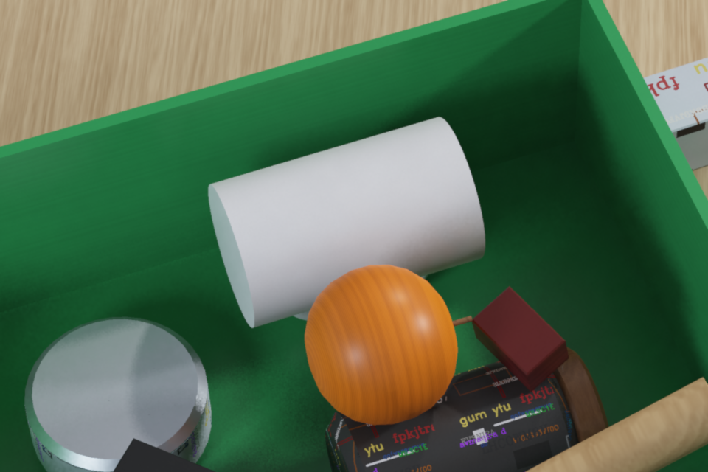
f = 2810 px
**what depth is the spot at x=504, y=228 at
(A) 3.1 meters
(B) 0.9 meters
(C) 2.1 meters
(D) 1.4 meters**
(D) 1.4 meters

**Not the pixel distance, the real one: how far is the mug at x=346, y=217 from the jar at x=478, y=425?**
0.1 meters

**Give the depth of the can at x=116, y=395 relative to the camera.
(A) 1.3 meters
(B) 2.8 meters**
(A) 1.3 meters

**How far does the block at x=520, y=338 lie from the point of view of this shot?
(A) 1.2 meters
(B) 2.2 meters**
(A) 1.2 meters

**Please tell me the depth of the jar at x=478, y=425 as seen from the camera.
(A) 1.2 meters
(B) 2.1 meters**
(A) 1.2 meters

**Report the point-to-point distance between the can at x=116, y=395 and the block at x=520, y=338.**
0.2 meters

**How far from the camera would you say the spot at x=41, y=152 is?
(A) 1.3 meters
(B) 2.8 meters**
(A) 1.3 meters

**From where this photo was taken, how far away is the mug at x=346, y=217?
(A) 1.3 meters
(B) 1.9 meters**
(A) 1.3 meters

